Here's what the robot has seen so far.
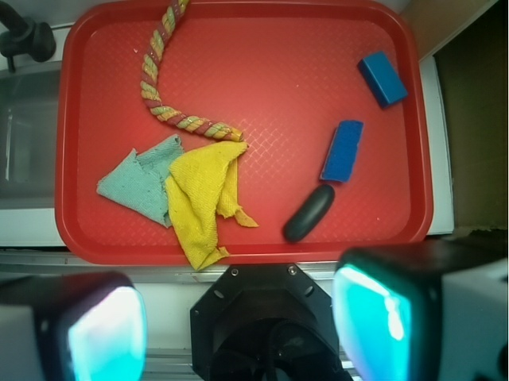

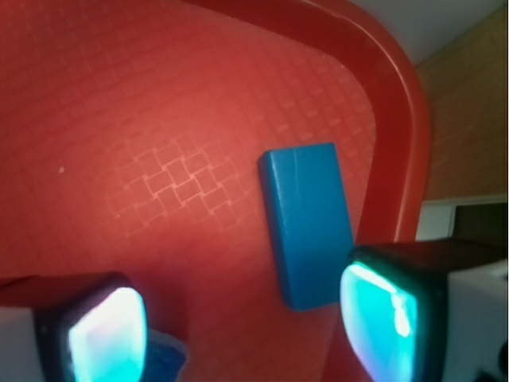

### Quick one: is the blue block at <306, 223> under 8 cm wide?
Yes

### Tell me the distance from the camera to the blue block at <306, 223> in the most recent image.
Depth: 9.8 cm.

